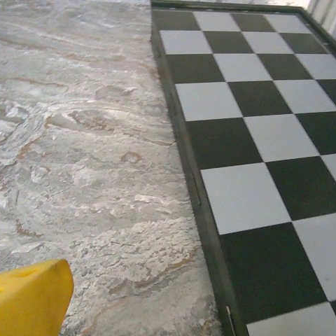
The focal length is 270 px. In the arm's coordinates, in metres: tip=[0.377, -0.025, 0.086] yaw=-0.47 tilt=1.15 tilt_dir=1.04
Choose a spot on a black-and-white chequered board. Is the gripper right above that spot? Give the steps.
Black-and-white chequered board: pixel (287, 140)
Spot straight below the gripper: (190, 317)
Error right in the image ~ 0.058 m
Error up in the image ~ 0.096 m
Image right, in the arm's axes = (cos(yaw), sin(yaw)) = (cos(-0.47), sin(-0.47)) = (0.892, -0.453)
Image up, in the arm's axes = (-sin(yaw), cos(yaw)) = (0.453, 0.892)
Move = error right * image right + error up * image up = 0.058 * (0.892, -0.453) + 0.096 * (0.453, 0.892) = (0.095, 0.059) m
Goal = tip + move = (0.377, -0.025) + (0.095, 0.059) = (0.472, 0.034) m
Distance to move = sqrt(0.095**2 + 0.059**2) = 0.112 m
Lined up (within 0.02 m)? 0.112 >= 0.02, so no
